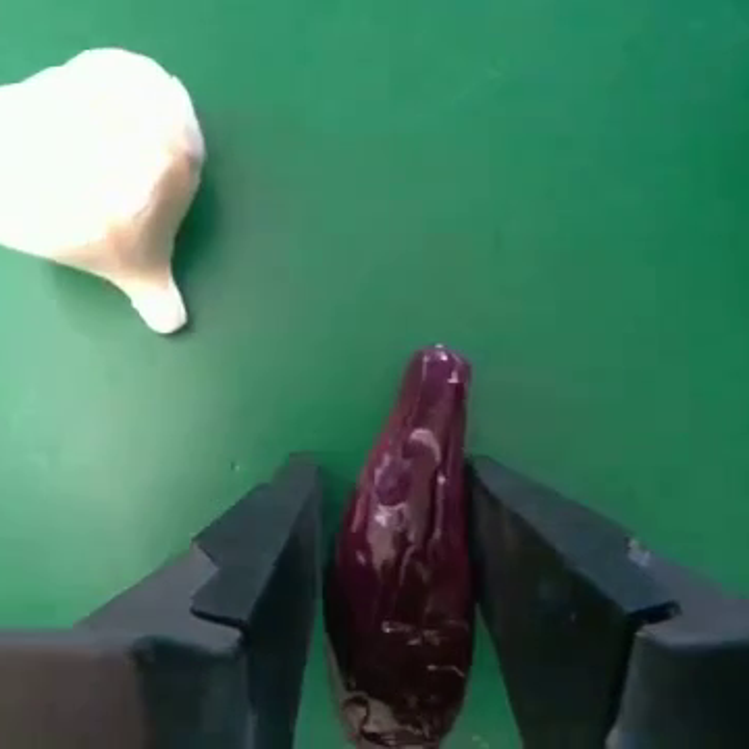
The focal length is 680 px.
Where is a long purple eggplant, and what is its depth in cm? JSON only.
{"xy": [398, 602], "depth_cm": 9.2}
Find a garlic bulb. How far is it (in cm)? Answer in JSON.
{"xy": [75, 142], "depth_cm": 8.2}
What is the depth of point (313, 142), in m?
0.111
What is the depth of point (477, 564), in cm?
9.7
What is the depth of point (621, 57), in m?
0.117
